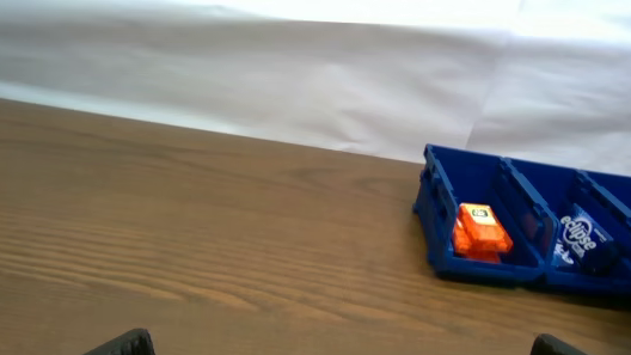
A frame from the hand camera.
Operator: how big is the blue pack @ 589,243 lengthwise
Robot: Best guess, 3.0 inches.
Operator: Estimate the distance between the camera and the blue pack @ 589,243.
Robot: Roughly 15.9 inches.
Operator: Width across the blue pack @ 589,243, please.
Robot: 1.6 inches, roughly.
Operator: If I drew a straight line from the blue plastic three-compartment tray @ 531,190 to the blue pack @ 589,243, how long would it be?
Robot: About 3.3 inches apart.
